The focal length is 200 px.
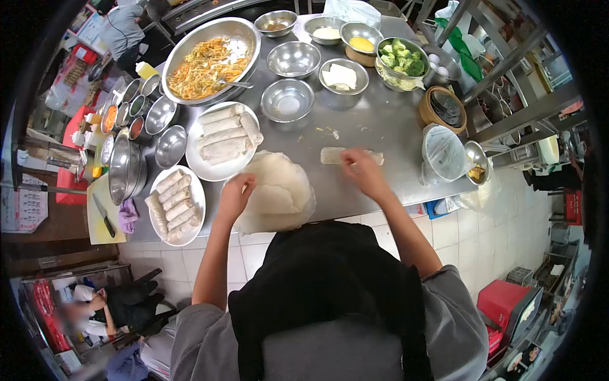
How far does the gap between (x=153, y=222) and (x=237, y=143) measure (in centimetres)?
39.9

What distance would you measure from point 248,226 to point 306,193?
0.19 m

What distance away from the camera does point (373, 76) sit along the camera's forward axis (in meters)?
0.59

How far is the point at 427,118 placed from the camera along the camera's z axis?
0.49 metres

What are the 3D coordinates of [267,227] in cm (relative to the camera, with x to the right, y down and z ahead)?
(-8.9, 8.3, 54.6)

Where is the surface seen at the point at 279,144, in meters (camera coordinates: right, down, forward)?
(-0.058, -0.160, 0.572)

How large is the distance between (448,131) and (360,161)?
0.37m

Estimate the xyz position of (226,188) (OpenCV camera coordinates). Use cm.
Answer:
(-16.3, -2.1, 42.0)

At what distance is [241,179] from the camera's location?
44.1 centimetres

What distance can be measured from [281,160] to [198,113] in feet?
1.22

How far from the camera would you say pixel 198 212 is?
546mm

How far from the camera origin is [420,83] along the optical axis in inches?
18.00

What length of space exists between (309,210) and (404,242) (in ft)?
0.88

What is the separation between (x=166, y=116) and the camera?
0.59 m

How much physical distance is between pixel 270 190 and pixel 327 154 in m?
0.18

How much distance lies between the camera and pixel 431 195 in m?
0.51

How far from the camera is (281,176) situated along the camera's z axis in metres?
0.54

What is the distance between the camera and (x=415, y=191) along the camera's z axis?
511 millimetres
